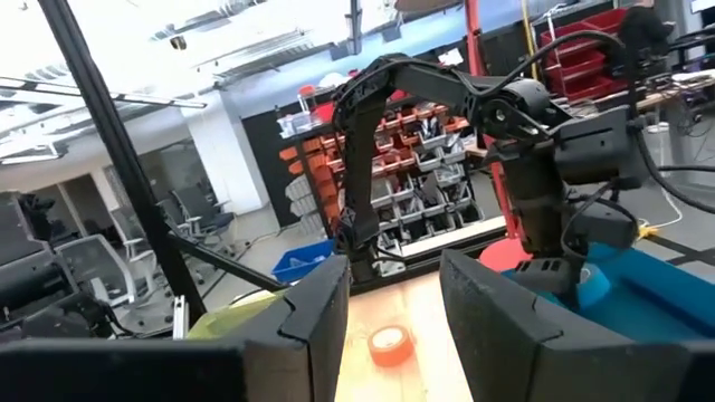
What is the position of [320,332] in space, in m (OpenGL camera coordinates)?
(-0.007, -0.023, -0.064)

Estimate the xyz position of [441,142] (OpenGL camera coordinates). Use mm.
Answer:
(603, 442, -2549)

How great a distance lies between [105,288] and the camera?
10.742ft

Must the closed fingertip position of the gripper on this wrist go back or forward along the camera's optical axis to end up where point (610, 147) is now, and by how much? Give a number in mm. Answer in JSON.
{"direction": "forward", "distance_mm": 217}

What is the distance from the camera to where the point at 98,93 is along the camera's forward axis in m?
0.652

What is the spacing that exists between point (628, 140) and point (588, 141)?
0.032 metres

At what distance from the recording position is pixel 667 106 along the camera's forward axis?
2.860m

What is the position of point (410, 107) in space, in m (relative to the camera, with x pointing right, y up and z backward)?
(0.385, 0.694, -2.573)

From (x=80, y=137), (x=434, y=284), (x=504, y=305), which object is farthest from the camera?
(x=80, y=137)

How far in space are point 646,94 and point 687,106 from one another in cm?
49.0

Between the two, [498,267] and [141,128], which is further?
[141,128]

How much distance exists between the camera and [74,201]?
458.4 cm

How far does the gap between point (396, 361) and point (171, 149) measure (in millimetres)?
5338

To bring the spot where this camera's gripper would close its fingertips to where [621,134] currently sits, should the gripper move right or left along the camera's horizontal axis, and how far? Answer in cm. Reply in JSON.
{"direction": "right", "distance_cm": 23.0}

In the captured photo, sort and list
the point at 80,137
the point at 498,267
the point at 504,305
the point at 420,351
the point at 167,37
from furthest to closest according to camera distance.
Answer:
the point at 80,137 → the point at 167,37 → the point at 498,267 → the point at 420,351 → the point at 504,305

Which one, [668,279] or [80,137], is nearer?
[668,279]

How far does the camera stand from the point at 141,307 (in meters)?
3.353

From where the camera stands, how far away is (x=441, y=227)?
2.711 m

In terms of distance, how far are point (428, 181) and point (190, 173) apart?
3.756 metres

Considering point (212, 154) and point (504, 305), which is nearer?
point (504, 305)

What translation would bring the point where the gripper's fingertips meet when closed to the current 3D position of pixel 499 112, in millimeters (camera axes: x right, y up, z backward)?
(146, 119, -282)

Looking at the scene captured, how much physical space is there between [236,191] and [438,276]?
16.312 feet

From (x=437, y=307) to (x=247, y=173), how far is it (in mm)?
5017

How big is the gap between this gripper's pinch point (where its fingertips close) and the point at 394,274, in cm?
64.0

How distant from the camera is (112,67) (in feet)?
13.232

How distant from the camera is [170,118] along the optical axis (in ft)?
16.282

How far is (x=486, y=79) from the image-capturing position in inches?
16.94
